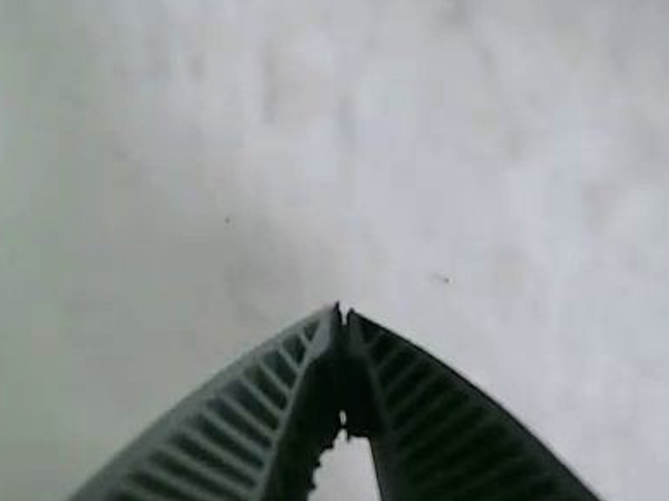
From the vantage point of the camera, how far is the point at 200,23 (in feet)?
0.568

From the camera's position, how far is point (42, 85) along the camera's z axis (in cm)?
18.8

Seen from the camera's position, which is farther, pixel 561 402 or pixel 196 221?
pixel 196 221

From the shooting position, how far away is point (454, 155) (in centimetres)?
15.7

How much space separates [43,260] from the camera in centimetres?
19.2

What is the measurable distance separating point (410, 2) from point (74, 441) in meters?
0.127

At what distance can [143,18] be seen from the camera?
178 millimetres

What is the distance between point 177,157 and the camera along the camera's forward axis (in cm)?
17.8

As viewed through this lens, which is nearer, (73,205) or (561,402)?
(561,402)

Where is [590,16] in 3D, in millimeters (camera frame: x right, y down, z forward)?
(50, -45, 146)

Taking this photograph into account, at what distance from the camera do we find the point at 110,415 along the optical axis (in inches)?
7.43

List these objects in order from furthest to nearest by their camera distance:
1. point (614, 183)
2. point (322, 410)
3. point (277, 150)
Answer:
point (277, 150) > point (614, 183) > point (322, 410)

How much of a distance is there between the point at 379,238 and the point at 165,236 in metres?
0.050

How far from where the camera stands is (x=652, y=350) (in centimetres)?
14.7

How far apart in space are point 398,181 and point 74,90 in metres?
0.081

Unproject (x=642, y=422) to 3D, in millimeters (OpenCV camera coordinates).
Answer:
(59, 33, 149)

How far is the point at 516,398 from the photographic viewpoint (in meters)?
0.157

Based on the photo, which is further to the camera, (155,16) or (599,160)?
(155,16)

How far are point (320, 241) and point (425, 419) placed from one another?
7.0 centimetres

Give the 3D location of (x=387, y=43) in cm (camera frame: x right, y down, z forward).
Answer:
(1.1, -4.3, 15.9)

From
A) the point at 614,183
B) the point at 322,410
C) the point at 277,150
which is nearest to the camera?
the point at 322,410
